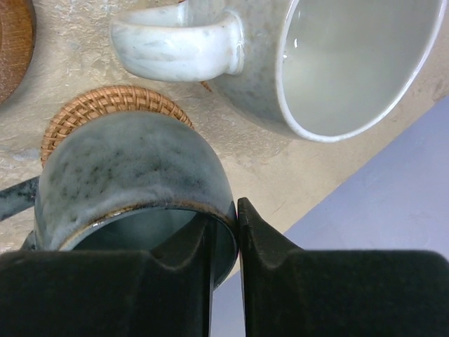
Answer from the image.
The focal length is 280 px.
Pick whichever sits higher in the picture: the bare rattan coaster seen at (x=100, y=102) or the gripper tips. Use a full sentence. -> In the picture, the bare rattan coaster seen at (x=100, y=102) appears higher than the gripper tips.
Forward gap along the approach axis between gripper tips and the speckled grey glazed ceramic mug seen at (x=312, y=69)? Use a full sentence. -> For the fingertips to be even with the speckled grey glazed ceramic mug seen at (x=312, y=69), the arm must advance 7 cm.
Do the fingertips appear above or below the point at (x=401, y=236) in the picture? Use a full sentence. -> In the picture, the fingertips are above the point at (x=401, y=236).
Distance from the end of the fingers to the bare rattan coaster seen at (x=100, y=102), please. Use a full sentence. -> The distance from the fingertips to the bare rattan coaster seen at (x=100, y=102) is 9 cm.
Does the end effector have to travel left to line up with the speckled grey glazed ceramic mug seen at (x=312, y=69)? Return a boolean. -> False
